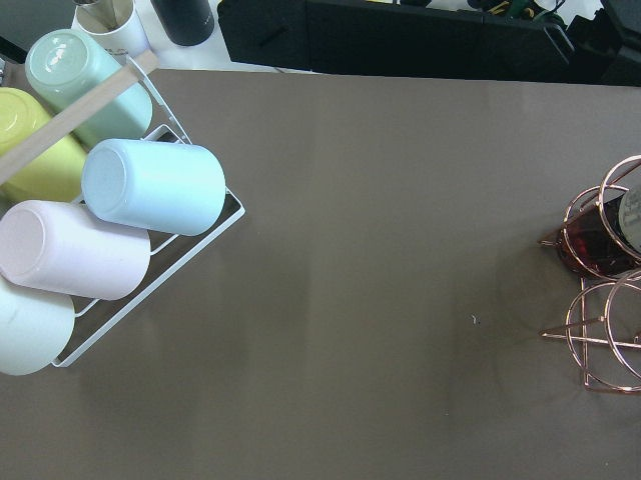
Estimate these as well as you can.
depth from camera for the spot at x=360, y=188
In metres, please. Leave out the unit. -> 0.478
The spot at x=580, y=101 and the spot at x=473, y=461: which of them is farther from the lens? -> spot at x=580, y=101
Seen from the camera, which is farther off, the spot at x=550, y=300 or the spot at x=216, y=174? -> spot at x=550, y=300
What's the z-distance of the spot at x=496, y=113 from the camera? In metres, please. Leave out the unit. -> 0.497
